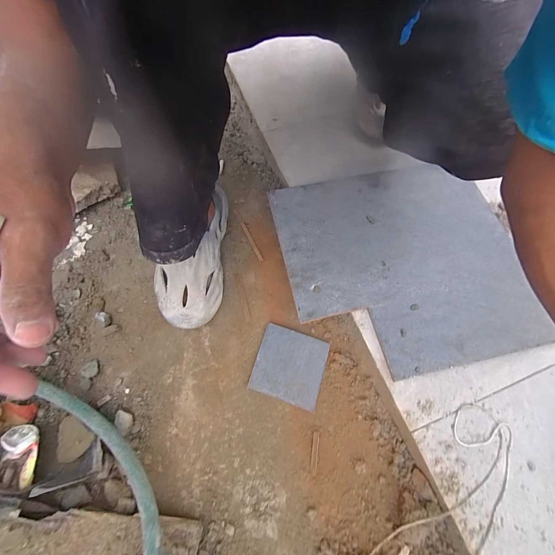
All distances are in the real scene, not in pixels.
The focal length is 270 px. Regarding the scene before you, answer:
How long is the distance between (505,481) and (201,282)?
1.639ft

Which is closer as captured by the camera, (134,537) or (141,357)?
(134,537)

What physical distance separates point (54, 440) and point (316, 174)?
0.608 meters

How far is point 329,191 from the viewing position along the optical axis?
1.648 ft

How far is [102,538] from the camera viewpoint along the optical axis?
0.312 m

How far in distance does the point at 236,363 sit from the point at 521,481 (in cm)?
41.3

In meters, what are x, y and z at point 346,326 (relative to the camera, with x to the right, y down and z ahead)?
(0.117, 0.082, 0.448)

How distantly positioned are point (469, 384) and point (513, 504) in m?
0.139

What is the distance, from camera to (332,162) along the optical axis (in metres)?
0.543

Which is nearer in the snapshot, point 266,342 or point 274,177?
point 266,342

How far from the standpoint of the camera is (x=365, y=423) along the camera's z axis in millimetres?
409

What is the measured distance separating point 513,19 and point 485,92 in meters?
0.063

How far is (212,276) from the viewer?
45.9 cm

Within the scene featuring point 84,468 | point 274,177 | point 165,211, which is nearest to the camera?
point 165,211

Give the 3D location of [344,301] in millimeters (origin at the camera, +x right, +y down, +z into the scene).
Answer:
(105, 38, 420)

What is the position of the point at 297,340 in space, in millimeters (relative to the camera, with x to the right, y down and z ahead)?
(34, 105, 445)

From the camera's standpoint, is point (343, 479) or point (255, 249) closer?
point (343, 479)

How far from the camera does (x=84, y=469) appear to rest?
0.367 m

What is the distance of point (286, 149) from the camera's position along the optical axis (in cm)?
56.4

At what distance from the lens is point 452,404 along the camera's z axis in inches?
14.71

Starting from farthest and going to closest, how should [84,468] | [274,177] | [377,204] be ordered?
[274,177], [377,204], [84,468]

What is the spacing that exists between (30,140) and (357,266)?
40.7 cm

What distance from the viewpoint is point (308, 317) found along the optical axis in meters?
0.411
